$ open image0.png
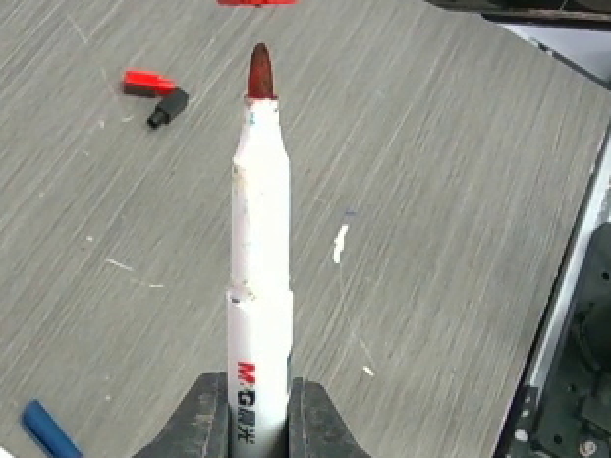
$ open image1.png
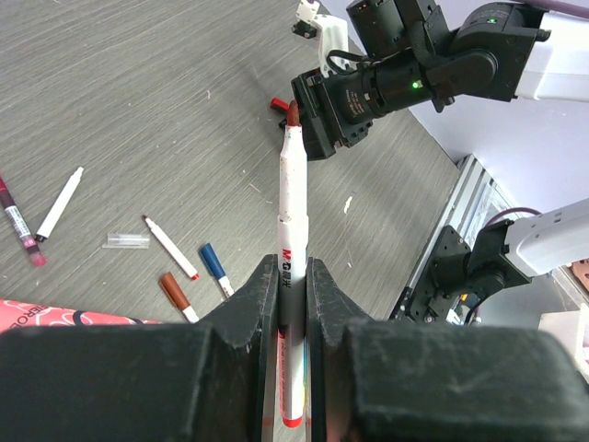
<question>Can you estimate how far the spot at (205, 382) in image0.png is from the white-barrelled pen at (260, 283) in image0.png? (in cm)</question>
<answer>3 cm</answer>
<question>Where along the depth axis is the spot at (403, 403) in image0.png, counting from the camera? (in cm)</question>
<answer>49 cm</answer>
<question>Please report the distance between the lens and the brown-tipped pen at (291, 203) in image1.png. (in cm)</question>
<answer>11 cm</answer>
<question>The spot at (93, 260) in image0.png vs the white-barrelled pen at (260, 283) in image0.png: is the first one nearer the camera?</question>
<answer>no</answer>
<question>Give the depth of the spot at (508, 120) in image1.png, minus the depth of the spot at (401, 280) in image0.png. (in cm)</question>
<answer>14 cm</answer>
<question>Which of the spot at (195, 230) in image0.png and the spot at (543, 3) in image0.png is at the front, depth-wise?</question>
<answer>the spot at (543, 3) in image0.png</answer>
